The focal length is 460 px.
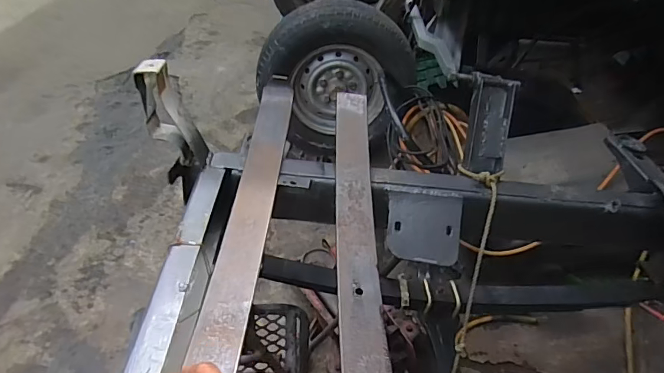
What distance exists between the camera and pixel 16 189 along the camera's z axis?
194.4 centimetres

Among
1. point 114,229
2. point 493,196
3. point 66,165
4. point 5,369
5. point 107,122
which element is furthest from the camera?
point 107,122

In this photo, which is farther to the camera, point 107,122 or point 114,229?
point 107,122

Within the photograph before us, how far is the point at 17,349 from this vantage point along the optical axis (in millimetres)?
1434

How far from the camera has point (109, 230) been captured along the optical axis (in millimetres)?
1816

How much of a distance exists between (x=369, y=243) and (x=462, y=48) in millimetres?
1065

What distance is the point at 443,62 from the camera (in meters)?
1.717

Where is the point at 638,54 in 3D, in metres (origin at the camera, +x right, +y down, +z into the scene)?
(1.168, -0.504, 1.713)

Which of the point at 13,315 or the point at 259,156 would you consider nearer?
the point at 259,156

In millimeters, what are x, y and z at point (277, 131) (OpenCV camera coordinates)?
(-110, -112, 927)

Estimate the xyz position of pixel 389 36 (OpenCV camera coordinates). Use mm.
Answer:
(187, -490, 1485)

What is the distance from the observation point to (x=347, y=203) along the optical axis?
2.718 feet

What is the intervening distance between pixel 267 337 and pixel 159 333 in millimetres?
500

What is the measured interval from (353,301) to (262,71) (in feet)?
3.446

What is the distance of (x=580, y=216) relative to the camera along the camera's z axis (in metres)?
1.540

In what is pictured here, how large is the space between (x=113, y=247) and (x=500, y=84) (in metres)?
1.505

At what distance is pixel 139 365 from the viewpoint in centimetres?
54.1

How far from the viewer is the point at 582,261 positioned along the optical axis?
159.3 cm

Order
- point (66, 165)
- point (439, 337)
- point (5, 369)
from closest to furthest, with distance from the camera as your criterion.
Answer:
1. point (439, 337)
2. point (5, 369)
3. point (66, 165)

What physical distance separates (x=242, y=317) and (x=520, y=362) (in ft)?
3.780

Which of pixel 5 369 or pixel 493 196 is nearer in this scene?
pixel 493 196

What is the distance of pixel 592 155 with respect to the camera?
5.470ft

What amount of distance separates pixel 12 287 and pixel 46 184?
564 mm
